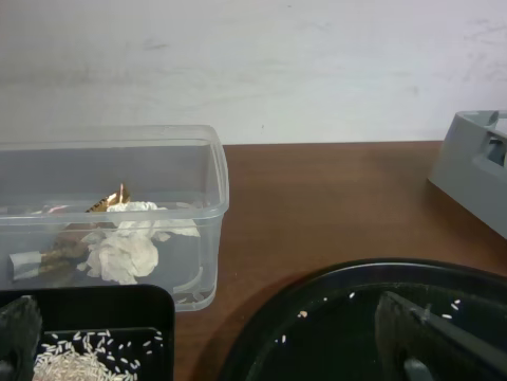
Do I correct left or right to get aligned with the tissue at (127, 249)? Tell me briefly.
From what I can see, left.
tcp to the tissue at (127, 249) along the approach axis, how far
No need to be exact. Tell me briefly.
Around 159 mm to go.
